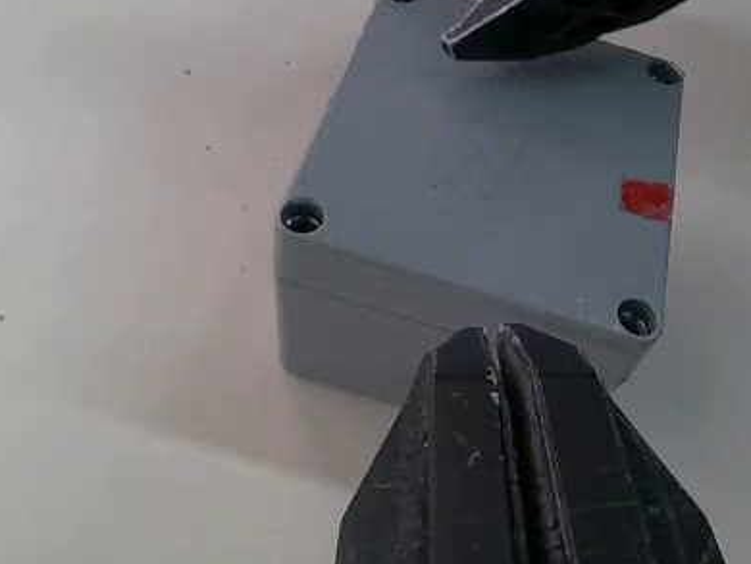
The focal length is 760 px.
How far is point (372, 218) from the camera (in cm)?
13.3
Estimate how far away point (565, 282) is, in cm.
13.2
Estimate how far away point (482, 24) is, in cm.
14.9
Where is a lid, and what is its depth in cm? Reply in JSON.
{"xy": [493, 179], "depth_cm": 14.1}
